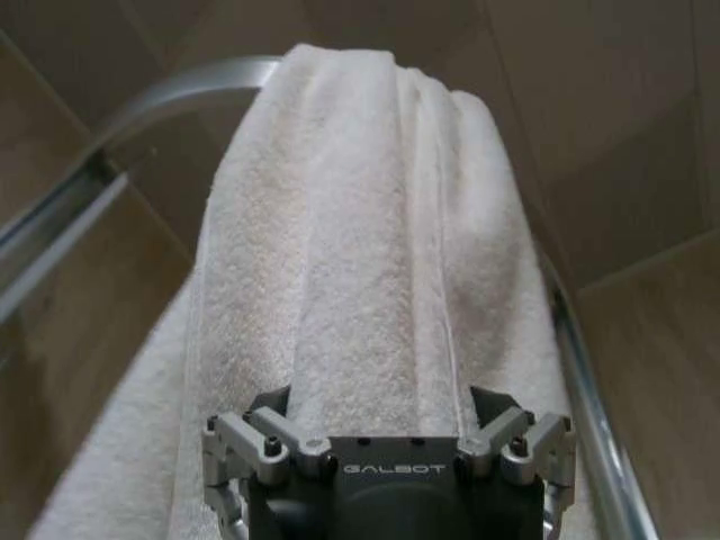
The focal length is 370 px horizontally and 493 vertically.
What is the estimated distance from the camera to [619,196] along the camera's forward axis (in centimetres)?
79.9

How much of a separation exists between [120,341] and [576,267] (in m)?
1.095

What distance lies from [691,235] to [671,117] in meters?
0.248

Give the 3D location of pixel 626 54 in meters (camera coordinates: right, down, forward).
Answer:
(0.472, -0.300, 0.665)

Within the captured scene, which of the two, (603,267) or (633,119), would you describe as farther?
(603,267)

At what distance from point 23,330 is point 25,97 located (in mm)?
367

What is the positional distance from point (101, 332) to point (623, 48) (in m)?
1.137

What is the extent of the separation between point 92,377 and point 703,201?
1.341m

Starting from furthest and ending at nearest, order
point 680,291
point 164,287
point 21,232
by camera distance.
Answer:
point 164,287 → point 680,291 → point 21,232

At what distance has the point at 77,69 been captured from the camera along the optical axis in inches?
30.52

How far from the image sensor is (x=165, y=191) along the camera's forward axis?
1.011m

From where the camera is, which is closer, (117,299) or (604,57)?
(604,57)

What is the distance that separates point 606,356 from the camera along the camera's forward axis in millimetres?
832

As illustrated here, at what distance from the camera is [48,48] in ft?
2.486

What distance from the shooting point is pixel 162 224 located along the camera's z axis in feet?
3.319

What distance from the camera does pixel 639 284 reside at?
2.851 ft

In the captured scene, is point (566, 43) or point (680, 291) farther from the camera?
point (680, 291)

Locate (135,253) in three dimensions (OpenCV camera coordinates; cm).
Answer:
(-59.2, -3.9, 92.3)

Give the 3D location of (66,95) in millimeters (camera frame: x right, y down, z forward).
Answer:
(-663, -296, 796)

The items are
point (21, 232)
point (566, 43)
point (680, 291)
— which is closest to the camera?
point (21, 232)

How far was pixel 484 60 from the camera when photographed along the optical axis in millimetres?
699

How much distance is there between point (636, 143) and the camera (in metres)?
0.739

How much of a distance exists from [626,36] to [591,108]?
0.101 metres
